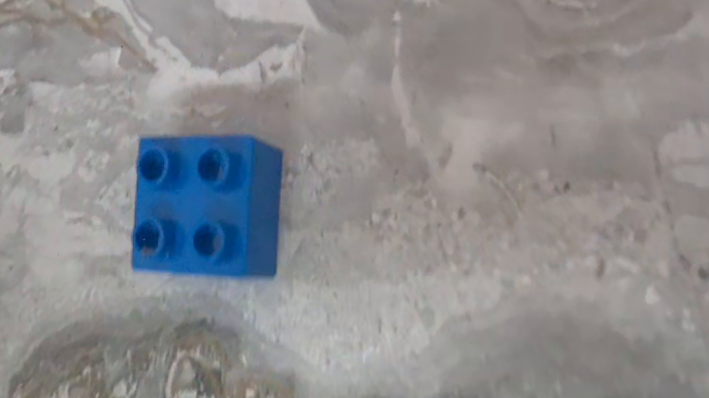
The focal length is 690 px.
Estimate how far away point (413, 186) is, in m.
0.167
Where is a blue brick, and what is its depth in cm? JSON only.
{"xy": [206, 210], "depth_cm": 16.8}
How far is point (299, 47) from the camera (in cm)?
18.1
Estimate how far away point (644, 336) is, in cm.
14.5
